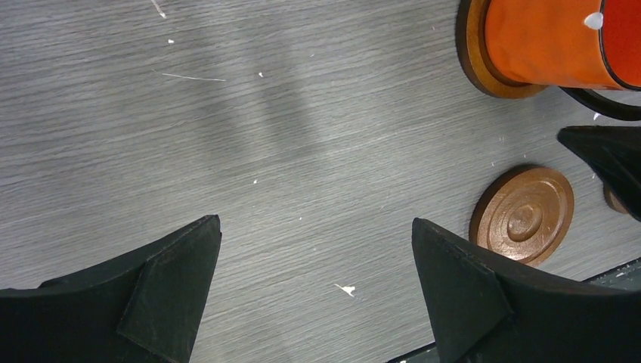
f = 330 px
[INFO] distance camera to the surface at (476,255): 9.6 cm
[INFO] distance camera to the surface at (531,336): 6.5 cm
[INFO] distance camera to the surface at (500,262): 9.1 cm
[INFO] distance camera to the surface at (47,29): 17.7 cm
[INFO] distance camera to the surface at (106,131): 19.9 cm
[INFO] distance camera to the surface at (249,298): 26.0 cm
